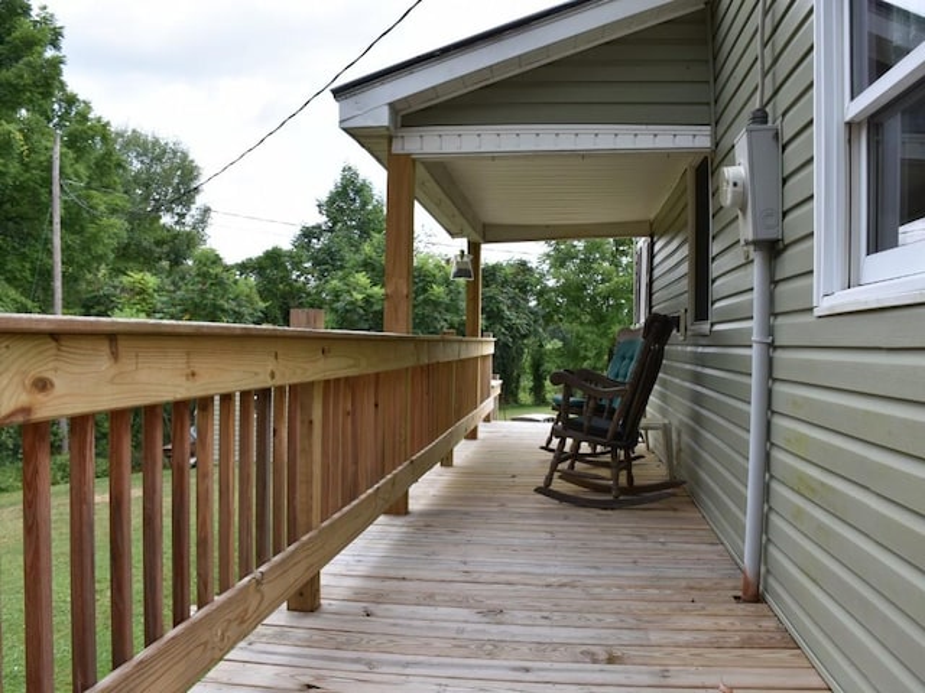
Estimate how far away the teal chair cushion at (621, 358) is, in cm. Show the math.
Edge pixels: (631, 338), (616, 382)
Real size ≈ 33.9 cm
Apparent size = √((631 − 616)² + (382 − 338)²) = 46 px
Focal length ≈ 710 px
Distance from the camera = focal length × real size / apparent size = 710 × 33.9 / 46 = 523.2 cm
